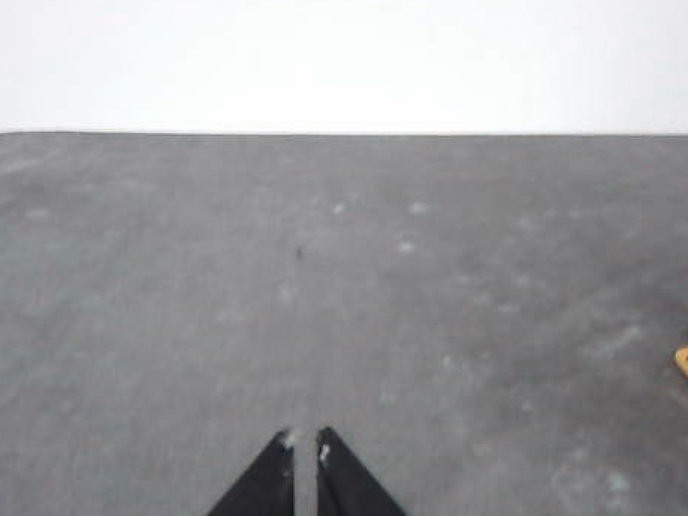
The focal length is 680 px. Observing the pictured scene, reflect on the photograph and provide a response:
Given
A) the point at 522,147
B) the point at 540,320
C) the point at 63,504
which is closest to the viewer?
the point at 63,504

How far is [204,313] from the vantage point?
409 mm

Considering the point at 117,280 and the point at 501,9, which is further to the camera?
the point at 501,9

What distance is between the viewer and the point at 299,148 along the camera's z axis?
2.265 ft

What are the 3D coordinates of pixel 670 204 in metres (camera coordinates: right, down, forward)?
(0.265, -0.043, 0.575)

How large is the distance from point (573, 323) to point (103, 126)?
0.534 m

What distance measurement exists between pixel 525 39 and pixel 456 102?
8.7cm

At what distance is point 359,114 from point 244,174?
0.168m

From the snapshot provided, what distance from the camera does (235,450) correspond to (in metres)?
0.305

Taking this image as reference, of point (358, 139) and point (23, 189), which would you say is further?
point (358, 139)

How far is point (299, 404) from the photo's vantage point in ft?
1.100

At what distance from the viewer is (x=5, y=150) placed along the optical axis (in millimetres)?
675

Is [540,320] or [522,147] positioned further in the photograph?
[522,147]

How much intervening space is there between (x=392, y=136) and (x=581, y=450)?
47.3cm

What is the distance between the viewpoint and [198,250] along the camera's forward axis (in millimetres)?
484

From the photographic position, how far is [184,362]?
14.30 inches

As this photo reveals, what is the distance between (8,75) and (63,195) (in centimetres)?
21.5

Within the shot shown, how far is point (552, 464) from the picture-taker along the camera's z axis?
1.001ft

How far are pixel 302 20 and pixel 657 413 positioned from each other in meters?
0.505

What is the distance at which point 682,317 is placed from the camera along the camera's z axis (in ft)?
1.371

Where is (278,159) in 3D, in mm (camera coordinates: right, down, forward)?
(-63, -96, 661)

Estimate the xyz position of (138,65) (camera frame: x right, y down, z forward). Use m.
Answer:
(-0.211, -0.198, 0.698)

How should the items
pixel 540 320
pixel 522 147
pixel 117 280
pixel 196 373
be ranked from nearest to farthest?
pixel 196 373 → pixel 540 320 → pixel 117 280 → pixel 522 147
